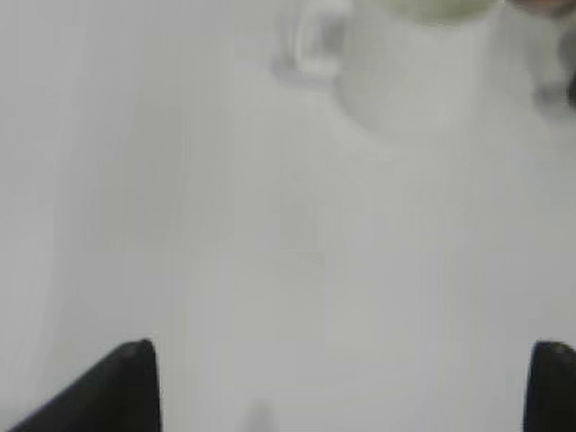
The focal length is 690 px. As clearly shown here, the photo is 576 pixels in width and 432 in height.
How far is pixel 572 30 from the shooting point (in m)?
0.469

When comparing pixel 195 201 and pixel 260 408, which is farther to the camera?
pixel 195 201

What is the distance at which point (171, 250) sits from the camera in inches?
14.26

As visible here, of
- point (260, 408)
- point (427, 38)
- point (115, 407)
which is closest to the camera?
point (115, 407)

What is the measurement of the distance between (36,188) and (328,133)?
16.6 centimetres

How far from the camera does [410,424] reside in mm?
308

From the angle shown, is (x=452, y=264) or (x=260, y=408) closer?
(x=260, y=408)

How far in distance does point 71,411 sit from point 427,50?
0.299 metres

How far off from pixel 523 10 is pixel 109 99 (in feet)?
0.948

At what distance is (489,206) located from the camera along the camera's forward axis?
37.8cm

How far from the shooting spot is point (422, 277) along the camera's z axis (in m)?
0.352

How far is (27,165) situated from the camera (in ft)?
1.298

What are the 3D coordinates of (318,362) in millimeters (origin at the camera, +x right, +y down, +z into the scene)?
(14, 68, 325)

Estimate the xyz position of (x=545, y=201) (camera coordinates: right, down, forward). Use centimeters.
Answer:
(14.4, -0.8, 38.1)

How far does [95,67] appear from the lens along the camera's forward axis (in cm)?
44.3

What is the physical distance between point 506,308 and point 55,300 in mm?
221

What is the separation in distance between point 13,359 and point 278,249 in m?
0.134

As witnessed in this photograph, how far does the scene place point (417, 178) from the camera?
391 millimetres

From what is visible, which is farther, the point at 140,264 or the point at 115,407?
the point at 140,264

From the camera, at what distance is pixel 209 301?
344 mm

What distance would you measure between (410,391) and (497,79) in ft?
0.730

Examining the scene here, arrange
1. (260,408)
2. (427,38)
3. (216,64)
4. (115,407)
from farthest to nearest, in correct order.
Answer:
(216,64), (427,38), (260,408), (115,407)

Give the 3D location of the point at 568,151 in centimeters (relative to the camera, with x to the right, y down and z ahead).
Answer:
(16.6, -3.8, 40.3)
